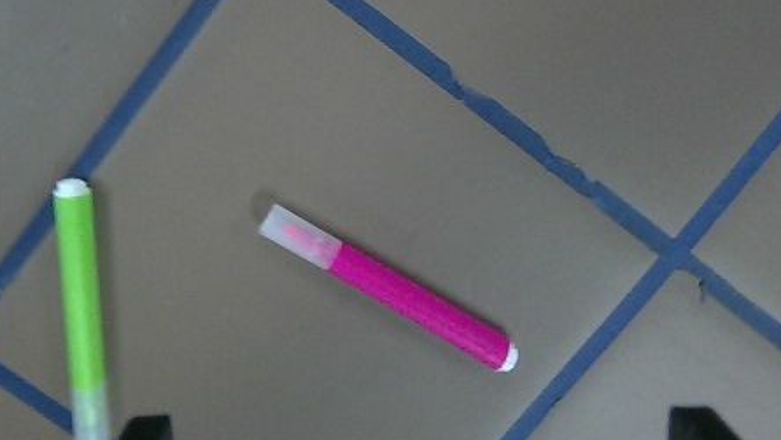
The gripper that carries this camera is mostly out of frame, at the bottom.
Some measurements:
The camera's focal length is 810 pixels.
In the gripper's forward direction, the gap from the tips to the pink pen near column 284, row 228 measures 20.7 centimetres.
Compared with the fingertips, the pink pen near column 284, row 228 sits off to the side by 4.5 centimetres to the left.
